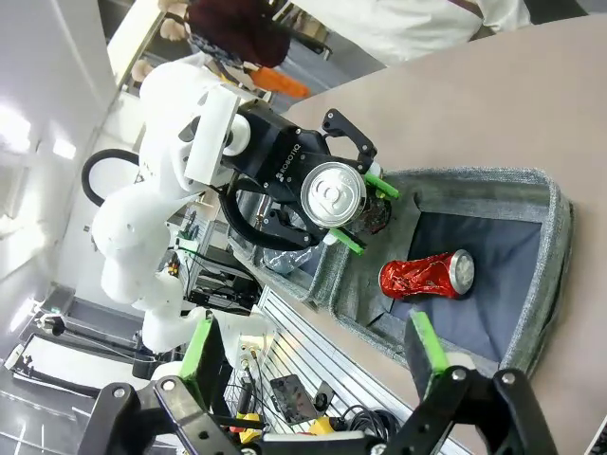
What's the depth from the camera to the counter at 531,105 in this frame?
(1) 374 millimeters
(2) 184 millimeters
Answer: 1
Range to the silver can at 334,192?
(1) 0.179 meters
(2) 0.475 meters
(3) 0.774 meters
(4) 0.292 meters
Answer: 4
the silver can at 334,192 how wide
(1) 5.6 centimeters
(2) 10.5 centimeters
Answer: 1
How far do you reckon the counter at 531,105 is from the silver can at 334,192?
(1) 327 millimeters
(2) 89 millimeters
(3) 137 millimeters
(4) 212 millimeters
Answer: 1
